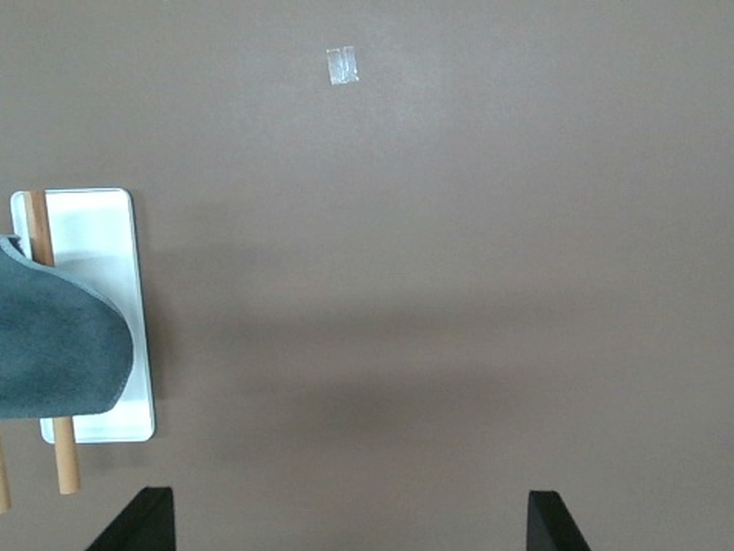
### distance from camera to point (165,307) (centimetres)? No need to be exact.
About 57 centimetres.

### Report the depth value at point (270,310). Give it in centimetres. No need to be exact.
About 57 centimetres.

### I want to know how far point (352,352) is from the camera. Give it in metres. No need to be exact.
About 0.57 metres.

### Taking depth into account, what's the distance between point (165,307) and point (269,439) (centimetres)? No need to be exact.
About 16 centimetres.

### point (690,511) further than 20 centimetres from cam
Yes.

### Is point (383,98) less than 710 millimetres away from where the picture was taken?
Yes.

